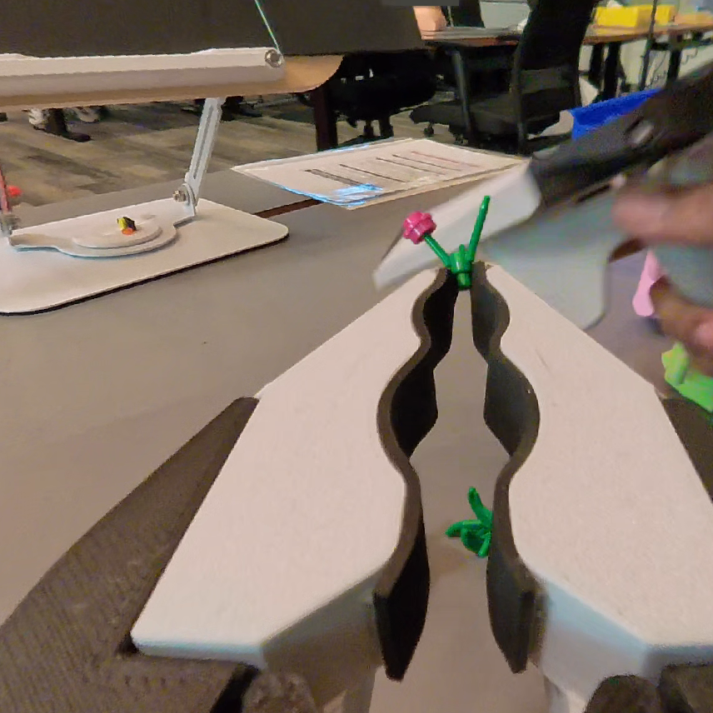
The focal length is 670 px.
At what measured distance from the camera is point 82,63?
0.41 m

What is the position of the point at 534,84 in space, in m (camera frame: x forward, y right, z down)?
(2.312, 0.661, -0.983)

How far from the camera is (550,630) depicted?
6.8 centimetres

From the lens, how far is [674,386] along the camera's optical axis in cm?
32.8

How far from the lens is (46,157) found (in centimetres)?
391.7

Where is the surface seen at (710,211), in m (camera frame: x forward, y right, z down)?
(0.195, 0.113, -0.046)

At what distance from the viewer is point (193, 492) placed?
85mm

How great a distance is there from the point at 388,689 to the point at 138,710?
0.16 metres

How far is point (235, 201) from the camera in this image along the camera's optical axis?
0.67 m

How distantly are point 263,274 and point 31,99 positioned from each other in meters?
0.17

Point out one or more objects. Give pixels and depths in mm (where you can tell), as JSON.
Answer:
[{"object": "pink flower", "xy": [418, 226], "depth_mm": 180}, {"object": "small green stem", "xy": [463, 256]}]

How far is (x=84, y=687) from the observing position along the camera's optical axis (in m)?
0.07

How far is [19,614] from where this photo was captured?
2.91 inches
